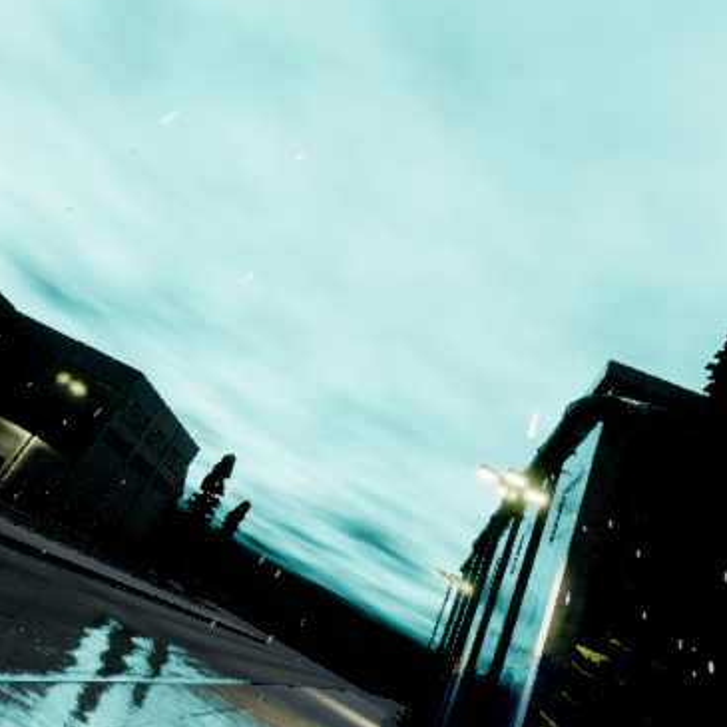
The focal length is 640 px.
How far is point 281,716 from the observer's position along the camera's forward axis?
22.9m

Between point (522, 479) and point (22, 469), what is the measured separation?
44540 mm

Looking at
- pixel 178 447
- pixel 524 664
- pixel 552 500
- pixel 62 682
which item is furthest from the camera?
pixel 178 447

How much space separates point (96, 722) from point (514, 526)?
36.8 m

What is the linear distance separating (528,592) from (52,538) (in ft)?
99.8

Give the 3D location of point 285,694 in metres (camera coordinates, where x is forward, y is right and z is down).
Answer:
(31.47, -3.49, 14.21)

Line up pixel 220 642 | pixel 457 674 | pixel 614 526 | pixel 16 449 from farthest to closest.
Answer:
pixel 16 449 → pixel 457 674 → pixel 220 642 → pixel 614 526

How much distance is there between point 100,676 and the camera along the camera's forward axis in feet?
41.6

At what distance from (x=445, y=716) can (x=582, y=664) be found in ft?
89.9

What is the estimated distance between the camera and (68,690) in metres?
10.6

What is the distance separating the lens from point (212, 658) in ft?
104

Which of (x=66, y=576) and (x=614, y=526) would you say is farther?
(x=66, y=576)

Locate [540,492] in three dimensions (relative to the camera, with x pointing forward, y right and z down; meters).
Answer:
(23.74, 6.24, 4.21)

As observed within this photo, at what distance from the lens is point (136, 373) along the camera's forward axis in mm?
63116

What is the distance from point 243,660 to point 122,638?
21703mm

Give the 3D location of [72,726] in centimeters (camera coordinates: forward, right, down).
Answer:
(902, -373, 448)

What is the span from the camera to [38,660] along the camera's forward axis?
12.7m

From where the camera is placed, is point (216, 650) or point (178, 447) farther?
point (178, 447)

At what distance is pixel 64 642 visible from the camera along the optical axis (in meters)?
15.7

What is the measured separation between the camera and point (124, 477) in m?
70.0

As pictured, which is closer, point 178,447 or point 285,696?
point 285,696

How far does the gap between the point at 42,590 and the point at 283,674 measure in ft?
106

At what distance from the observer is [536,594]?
2947 centimetres
